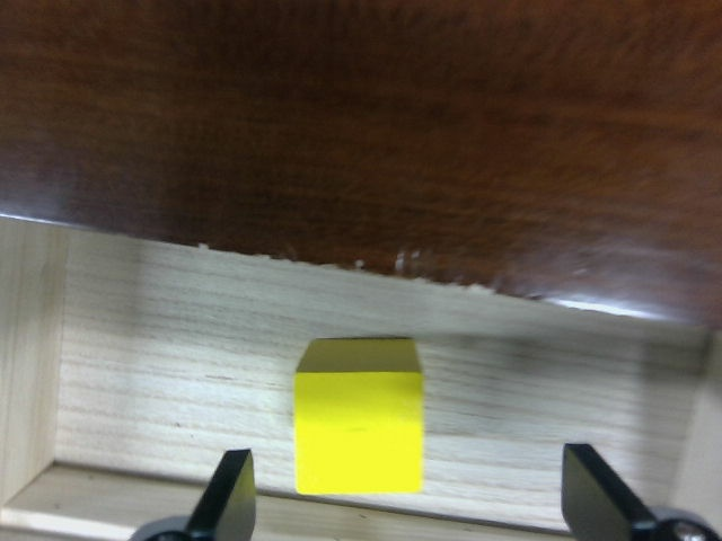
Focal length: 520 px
Is the block at <359, 388> within 40 millimeters of the gripper's line of approach? Return JSON.
Answer: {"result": true}
How far in the gripper's pointing direction does the block at <359, 388> lie beyond the fingertips in mm? Return JSON.
Answer: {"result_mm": 41}
